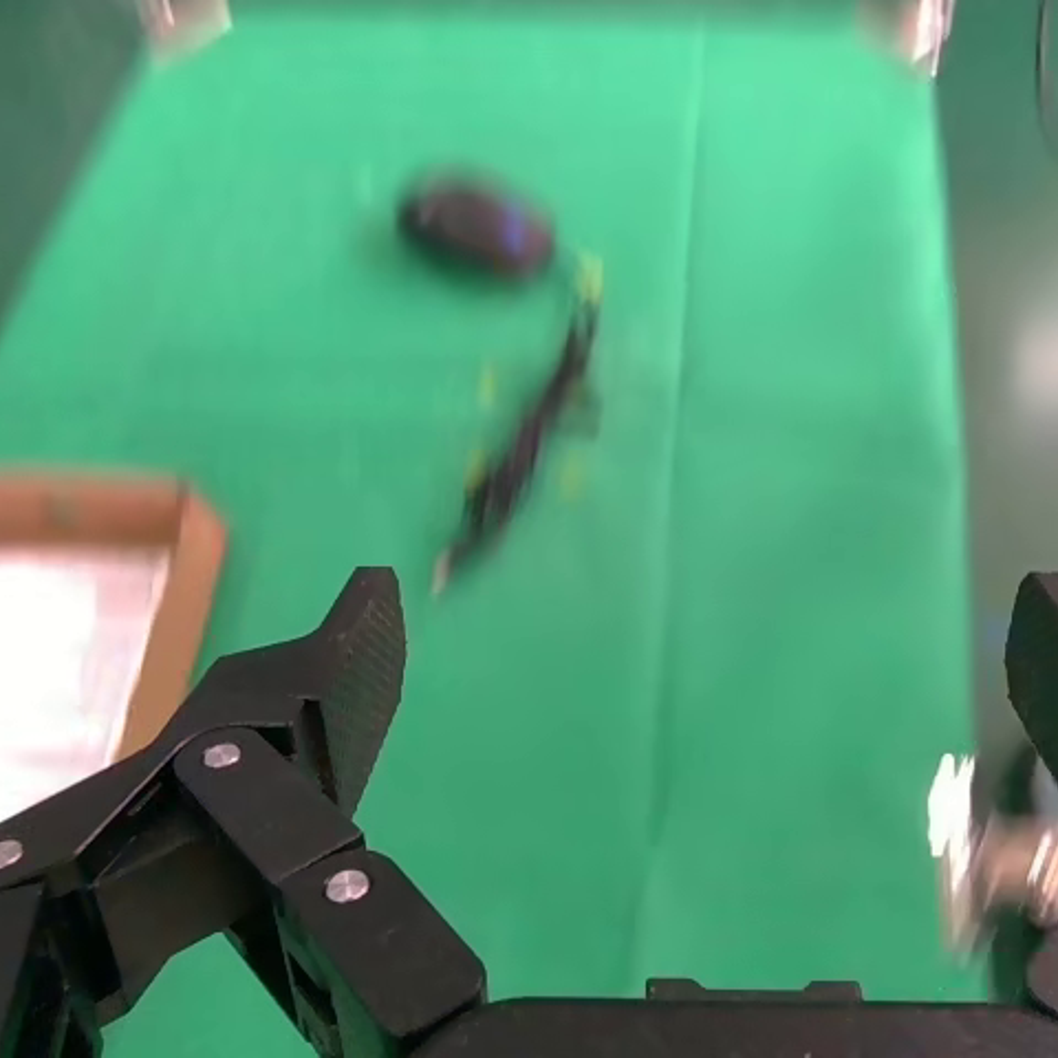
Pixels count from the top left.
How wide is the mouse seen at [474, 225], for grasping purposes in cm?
5.3

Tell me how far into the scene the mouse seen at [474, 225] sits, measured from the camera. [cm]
59.8

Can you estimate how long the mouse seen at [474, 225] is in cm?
10.0

